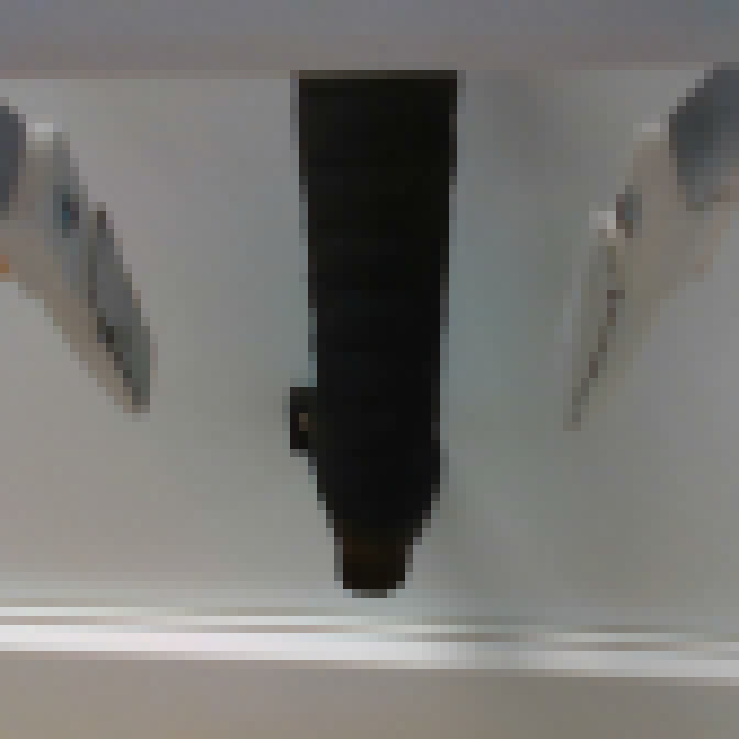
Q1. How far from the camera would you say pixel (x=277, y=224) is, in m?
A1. 0.272

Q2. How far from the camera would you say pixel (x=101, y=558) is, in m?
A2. 0.362

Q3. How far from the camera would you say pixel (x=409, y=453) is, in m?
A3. 0.216

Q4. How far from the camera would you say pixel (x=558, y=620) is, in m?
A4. 0.367

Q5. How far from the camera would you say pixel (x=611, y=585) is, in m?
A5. 0.356

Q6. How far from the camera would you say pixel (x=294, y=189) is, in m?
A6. 0.265

